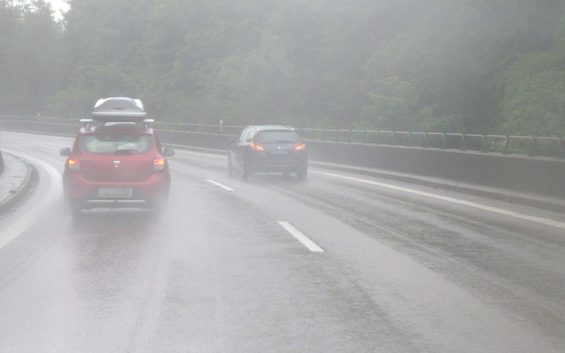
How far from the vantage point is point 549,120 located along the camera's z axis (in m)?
46.2

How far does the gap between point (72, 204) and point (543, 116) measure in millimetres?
26260

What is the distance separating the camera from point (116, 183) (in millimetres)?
24829

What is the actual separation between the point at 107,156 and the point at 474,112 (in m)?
46.5

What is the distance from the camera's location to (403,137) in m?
65.6

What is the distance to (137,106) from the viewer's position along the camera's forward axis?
25.1 meters

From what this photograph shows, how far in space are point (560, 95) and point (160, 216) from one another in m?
26.4

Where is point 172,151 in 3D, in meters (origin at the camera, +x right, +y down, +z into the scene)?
(-1.69, -0.38, 25.10)

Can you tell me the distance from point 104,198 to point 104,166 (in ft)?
1.61

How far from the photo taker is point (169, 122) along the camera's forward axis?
25.9 m

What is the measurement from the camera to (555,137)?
4537 cm

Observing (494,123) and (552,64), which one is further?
(494,123)

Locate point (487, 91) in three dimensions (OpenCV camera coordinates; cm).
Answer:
(888, -367, 7110)

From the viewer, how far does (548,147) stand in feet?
150

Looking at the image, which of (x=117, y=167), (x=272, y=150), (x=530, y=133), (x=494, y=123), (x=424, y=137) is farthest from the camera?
(x=494, y=123)

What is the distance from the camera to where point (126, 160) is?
24918 millimetres

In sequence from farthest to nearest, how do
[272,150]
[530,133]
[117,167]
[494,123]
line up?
[494,123], [530,133], [272,150], [117,167]

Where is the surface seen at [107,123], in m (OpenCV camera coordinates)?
(-2.73, -0.82, 25.48)

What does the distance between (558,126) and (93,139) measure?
23.7m

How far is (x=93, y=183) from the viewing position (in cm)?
2478

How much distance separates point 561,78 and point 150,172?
26477mm

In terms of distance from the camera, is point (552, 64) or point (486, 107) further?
point (486, 107)

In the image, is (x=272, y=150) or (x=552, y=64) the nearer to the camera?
(x=272, y=150)
